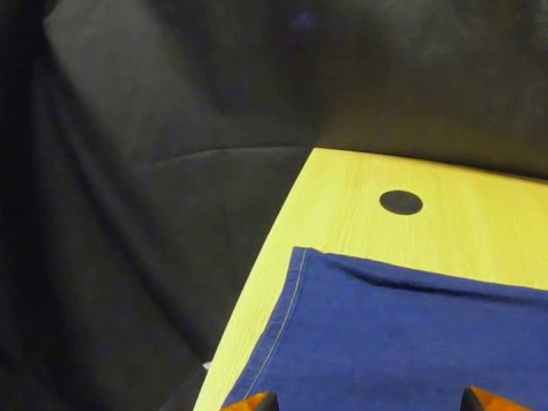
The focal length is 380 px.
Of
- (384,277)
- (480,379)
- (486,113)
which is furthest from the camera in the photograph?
(486,113)

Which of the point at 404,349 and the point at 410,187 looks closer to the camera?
the point at 404,349

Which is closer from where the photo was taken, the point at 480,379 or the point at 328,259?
the point at 480,379

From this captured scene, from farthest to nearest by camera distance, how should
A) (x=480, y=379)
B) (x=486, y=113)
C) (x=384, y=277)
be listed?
(x=486, y=113) > (x=384, y=277) > (x=480, y=379)

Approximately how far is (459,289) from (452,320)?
1.36 inches

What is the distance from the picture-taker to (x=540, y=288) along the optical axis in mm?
278

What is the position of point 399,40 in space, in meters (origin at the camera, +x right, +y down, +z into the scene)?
(0.133, -0.227, 0.382)

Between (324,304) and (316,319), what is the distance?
0.019 metres

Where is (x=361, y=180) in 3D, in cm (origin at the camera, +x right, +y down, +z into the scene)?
(11.2, -3.8, 46.9)

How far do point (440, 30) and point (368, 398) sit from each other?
42.8 centimetres

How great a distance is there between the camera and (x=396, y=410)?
19.6 cm

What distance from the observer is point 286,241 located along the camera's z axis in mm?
374

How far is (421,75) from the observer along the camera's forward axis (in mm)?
405

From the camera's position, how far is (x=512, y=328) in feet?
0.779

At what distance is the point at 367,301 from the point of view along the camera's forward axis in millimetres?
285

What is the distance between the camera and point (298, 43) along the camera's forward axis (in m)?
0.423

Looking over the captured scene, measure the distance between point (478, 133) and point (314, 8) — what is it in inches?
11.15

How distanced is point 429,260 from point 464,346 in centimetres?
11.8

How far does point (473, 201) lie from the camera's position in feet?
1.362

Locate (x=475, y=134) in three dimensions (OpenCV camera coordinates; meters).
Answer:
(0.263, -0.117, 0.436)

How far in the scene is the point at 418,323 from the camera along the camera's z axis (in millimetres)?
258

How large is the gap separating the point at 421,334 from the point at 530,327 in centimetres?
9.9
